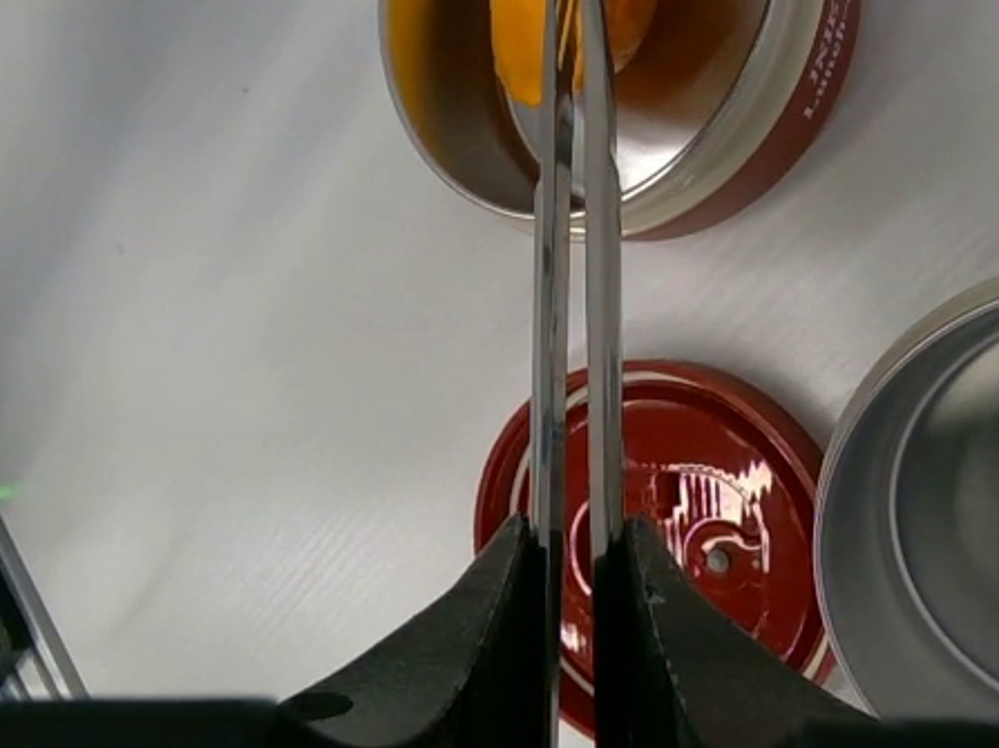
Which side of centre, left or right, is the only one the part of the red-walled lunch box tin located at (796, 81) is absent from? left
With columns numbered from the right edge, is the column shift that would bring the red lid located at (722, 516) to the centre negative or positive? positive
